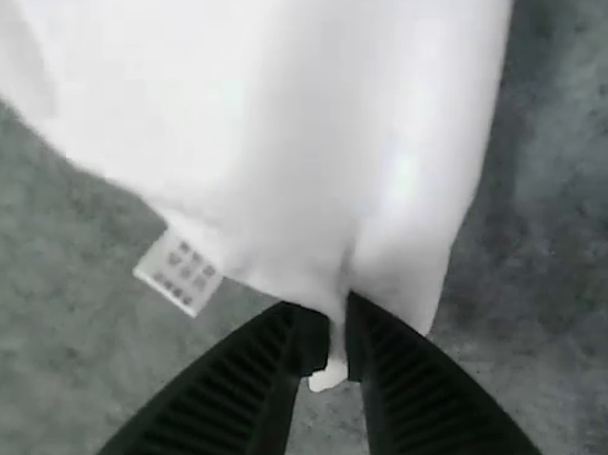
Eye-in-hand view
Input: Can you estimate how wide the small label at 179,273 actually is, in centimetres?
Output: 1.8 cm.
